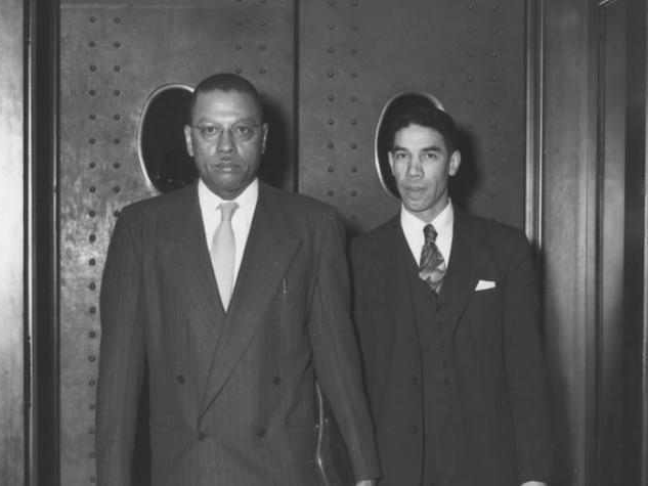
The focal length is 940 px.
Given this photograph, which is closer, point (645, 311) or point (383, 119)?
point (645, 311)

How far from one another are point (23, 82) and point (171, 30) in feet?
2.17

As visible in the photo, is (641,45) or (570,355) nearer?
(641,45)

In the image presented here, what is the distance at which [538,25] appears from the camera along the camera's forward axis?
3.90 meters

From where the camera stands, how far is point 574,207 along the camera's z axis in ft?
12.7

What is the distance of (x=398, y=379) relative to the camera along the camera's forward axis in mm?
2843

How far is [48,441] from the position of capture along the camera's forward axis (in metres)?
3.69

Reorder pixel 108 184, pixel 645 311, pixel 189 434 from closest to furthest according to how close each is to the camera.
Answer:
pixel 189 434, pixel 645 311, pixel 108 184

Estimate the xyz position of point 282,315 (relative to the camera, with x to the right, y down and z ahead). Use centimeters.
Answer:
(-12, 20, 263)

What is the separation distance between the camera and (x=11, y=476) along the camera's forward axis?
11.2 ft

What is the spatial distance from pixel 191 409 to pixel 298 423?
0.29 metres

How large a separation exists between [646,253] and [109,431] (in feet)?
5.98

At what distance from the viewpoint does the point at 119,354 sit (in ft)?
8.45

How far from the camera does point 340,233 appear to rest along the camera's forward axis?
2.79m

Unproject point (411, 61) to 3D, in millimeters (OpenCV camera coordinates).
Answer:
(358, -745, 3878)

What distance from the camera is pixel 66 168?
3753 millimetres

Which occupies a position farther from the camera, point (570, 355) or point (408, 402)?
point (570, 355)

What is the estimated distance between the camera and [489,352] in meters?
2.90

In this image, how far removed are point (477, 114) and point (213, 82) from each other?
5.06 feet

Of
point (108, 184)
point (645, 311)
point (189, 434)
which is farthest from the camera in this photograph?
point (108, 184)

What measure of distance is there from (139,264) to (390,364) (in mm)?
817

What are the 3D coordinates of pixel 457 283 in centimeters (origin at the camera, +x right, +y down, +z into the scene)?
(41, 13, 290)

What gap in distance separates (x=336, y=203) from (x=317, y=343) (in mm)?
1253
